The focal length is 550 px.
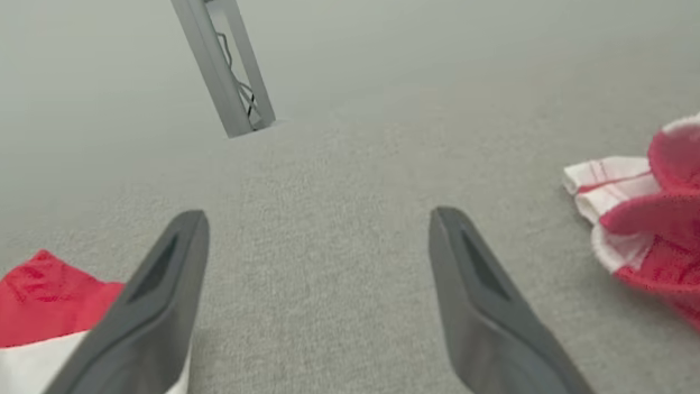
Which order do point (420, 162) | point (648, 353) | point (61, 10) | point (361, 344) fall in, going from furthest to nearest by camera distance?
point (61, 10) > point (420, 162) > point (361, 344) > point (648, 353)

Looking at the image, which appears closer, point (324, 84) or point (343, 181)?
point (343, 181)

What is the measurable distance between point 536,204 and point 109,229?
25.2 centimetres

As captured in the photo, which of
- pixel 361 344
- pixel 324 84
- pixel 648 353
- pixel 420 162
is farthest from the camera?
pixel 324 84

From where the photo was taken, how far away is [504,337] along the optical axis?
80 mm

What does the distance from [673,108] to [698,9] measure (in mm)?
543

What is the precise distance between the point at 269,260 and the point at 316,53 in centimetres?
48.6

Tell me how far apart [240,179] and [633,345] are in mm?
246

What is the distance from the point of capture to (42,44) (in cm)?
63.9

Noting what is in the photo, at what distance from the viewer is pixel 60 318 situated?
21.4cm

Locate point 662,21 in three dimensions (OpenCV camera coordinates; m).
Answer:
(0.410, -0.232, 0.748)

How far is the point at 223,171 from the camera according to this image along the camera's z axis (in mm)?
381

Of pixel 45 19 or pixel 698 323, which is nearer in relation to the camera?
pixel 698 323

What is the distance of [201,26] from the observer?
2.194 ft

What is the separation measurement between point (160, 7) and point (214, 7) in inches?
2.53

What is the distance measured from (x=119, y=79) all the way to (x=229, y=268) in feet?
1.636

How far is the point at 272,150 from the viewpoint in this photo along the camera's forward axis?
39.0cm

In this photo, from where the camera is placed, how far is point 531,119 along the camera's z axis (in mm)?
342

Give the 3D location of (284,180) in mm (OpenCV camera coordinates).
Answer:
(-42, -11, 345)

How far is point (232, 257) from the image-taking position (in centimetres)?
28.3

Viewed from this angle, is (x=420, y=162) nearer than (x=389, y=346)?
No

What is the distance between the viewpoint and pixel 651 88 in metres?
0.347

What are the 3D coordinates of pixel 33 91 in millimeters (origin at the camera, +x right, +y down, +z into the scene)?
(-399, -132, 665)
